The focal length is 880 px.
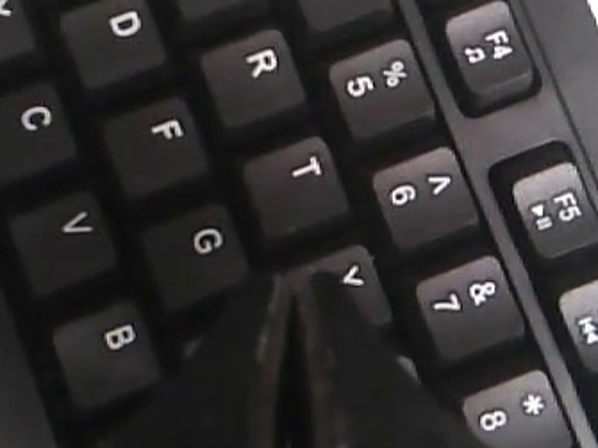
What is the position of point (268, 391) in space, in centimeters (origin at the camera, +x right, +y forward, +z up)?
(-0.3, 8.6, -1.6)

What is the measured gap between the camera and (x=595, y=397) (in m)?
0.15

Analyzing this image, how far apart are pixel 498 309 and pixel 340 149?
1.45 inches

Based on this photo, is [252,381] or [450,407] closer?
[252,381]

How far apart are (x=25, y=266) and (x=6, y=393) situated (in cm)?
2.1

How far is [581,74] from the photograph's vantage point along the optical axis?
5.86 inches

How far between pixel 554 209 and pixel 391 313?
3.2cm

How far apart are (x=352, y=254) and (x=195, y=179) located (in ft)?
0.09

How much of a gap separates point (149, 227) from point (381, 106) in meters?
0.04

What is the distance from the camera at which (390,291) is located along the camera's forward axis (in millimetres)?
149

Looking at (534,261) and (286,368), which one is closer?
(286,368)

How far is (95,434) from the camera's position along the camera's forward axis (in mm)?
147

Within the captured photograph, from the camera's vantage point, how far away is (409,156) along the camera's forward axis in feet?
0.48

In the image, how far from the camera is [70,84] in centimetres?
14.5

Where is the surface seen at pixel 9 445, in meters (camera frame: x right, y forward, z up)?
(-0.047, 0.146, -0.035)

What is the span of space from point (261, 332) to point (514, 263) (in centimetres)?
6.6

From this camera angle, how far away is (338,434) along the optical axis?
77 mm

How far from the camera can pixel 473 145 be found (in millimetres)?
149

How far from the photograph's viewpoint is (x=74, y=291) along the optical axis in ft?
0.48

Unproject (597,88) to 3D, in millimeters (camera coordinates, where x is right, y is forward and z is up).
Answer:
(50, 149, 23)

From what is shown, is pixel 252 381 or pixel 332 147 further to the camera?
pixel 332 147
